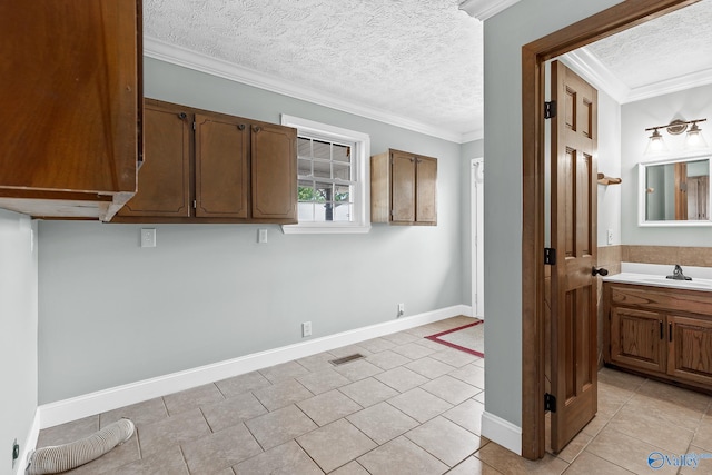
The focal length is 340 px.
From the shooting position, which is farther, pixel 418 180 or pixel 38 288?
pixel 418 180

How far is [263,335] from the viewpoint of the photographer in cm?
314

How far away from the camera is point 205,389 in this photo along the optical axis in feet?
8.90

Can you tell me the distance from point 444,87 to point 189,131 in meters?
2.43

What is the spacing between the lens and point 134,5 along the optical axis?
0.58m

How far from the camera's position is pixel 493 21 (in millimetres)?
2008

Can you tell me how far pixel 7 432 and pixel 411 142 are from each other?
4.26 meters

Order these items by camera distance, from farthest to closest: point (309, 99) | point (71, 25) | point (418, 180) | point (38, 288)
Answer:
point (418, 180)
point (309, 99)
point (38, 288)
point (71, 25)

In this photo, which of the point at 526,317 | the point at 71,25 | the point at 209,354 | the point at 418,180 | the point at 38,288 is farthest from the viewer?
the point at 418,180

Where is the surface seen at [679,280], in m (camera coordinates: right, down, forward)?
(2.72, 0.37, 2.83)

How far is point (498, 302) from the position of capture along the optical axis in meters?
2.01

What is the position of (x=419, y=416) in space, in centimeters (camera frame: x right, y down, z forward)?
(44, 123, 231)

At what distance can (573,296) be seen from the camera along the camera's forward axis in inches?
81.2

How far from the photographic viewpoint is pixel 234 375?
2949 mm

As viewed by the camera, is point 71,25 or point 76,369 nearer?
point 71,25

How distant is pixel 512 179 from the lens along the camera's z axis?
6.32 feet

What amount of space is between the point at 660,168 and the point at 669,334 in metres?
1.54

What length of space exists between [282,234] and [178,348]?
1.30 m

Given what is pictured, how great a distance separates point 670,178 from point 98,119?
13.8 feet

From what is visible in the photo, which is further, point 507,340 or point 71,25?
point 507,340

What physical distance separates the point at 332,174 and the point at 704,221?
342 centimetres

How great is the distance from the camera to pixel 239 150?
2.67 meters

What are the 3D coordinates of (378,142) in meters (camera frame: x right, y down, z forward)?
(0.28, -1.14, 4.06)
